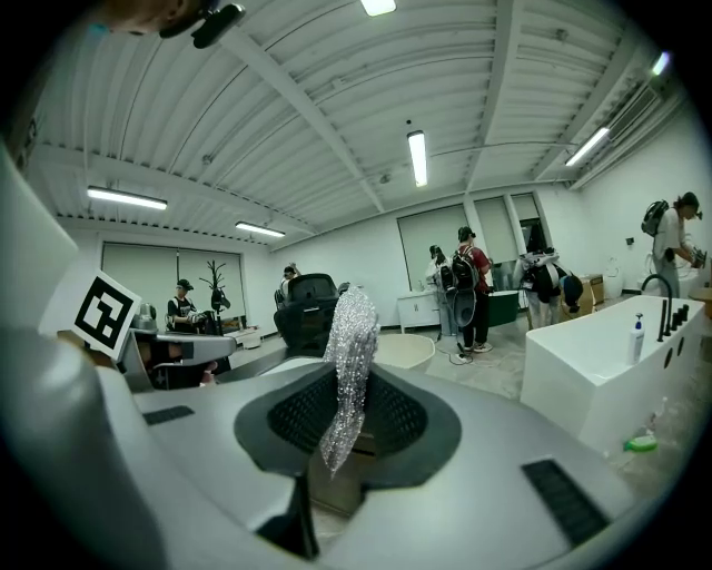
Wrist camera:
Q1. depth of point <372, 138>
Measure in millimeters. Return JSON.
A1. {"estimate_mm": 1777}

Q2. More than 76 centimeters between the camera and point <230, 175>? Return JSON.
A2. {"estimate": true}

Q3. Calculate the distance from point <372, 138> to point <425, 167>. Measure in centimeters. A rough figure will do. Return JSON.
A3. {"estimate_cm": 83}

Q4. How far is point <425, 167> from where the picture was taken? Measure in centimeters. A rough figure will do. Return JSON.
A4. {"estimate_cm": 199}

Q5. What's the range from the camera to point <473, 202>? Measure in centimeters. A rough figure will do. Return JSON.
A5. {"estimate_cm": 309}

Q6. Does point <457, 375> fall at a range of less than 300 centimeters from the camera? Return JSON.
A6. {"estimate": true}

